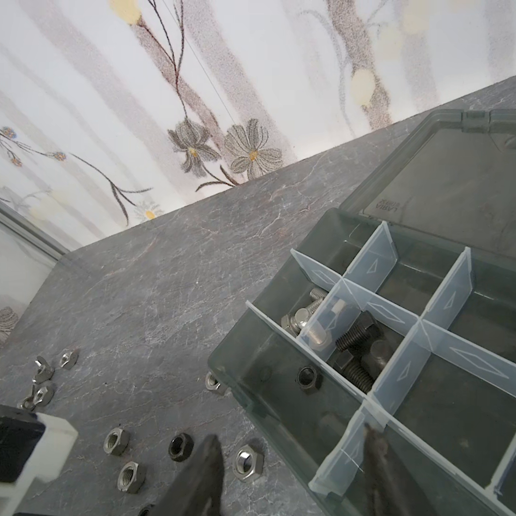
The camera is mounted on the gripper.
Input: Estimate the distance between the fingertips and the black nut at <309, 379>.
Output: ~19.4 cm.
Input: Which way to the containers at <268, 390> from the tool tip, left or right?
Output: Left.
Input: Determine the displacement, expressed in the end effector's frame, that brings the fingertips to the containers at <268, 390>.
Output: Left: 1.9 cm / down: 14.4 cm / forward: 16.1 cm.
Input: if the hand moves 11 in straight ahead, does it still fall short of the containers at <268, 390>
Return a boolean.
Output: False
